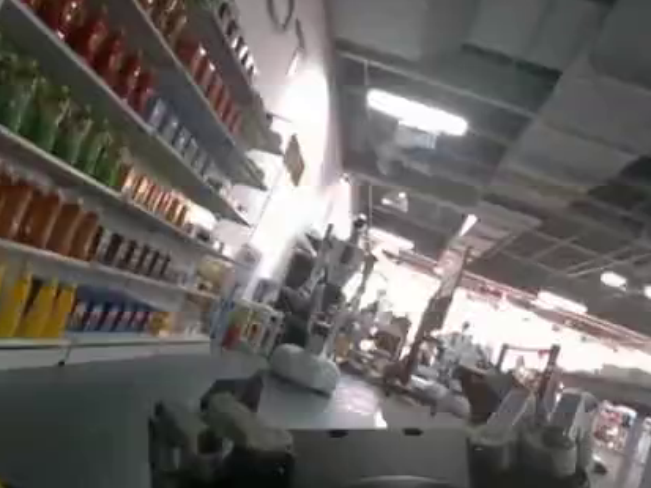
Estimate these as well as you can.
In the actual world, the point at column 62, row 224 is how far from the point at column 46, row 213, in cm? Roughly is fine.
They're about 12 centimetres apart.

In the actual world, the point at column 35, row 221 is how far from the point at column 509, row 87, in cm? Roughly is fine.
They're about 450 centimetres apart.

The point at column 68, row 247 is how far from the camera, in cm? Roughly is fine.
I'd estimate 193 centimetres.

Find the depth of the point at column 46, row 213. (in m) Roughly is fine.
I'd say 1.79 metres.

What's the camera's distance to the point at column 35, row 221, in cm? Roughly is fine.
It's about 177 centimetres away.

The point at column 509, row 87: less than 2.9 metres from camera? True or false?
False.

